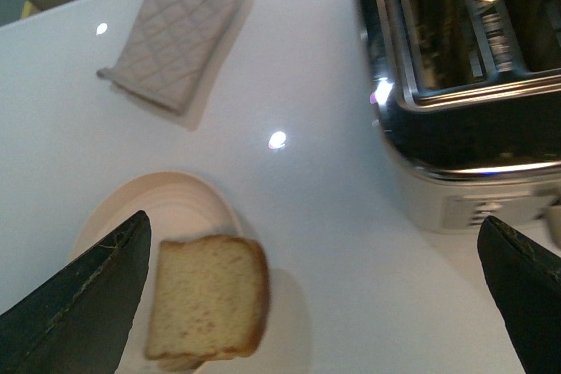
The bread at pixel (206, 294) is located 299 mm from the end effector's fingertips.
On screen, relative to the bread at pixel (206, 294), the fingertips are higher.
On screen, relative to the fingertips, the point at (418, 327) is lower.
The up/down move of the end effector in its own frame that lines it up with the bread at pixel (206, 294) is 236 mm down.
